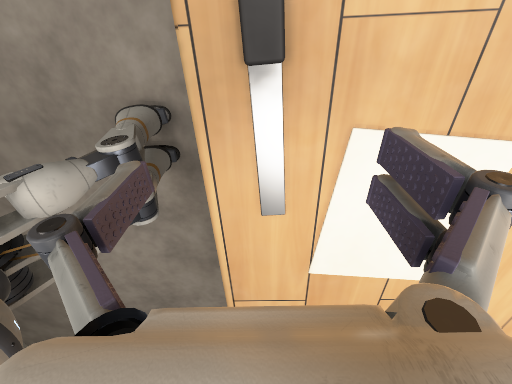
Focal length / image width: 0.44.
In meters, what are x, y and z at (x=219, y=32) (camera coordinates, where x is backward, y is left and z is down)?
(-0.194, 0.030, -0.129)

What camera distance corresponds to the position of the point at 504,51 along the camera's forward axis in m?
0.199

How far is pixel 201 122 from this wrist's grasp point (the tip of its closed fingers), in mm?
132

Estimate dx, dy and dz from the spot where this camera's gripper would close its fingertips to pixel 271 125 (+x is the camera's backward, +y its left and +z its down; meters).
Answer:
(-0.103, -0.012, -0.054)

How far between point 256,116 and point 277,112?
0.020 meters

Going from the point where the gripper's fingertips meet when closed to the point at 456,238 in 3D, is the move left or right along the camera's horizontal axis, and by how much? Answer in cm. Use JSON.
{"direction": "right", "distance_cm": 4.3}

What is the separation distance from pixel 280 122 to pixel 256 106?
2.7 centimetres

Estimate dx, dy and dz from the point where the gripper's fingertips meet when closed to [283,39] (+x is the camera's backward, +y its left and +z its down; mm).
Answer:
(-60, -19, -110)

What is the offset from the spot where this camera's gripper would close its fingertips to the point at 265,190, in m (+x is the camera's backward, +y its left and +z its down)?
(-0.144, -0.008, 0.009)

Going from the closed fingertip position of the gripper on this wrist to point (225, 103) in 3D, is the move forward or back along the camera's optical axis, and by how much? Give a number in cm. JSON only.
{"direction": "forward", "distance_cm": 9.5}

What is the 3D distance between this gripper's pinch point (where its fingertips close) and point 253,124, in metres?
0.116

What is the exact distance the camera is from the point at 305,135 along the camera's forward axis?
241mm

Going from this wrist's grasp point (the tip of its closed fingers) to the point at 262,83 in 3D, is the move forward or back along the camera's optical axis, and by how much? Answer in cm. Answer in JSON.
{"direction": "forward", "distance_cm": 8.2}

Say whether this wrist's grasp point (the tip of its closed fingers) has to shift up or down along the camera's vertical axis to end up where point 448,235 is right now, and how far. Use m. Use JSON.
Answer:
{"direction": "down", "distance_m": 0.021}

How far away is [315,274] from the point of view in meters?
0.359

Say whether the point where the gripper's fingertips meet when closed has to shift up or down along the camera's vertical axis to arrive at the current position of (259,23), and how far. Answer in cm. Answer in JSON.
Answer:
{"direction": "up", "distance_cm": 11.8}

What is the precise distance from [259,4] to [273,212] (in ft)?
0.658

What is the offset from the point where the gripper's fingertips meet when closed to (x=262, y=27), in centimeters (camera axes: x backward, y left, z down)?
(-5.5, -0.2, -11.6)

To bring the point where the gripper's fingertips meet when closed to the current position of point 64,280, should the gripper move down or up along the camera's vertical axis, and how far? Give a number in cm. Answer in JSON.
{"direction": "down", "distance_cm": 3.7}

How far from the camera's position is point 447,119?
0.755 ft
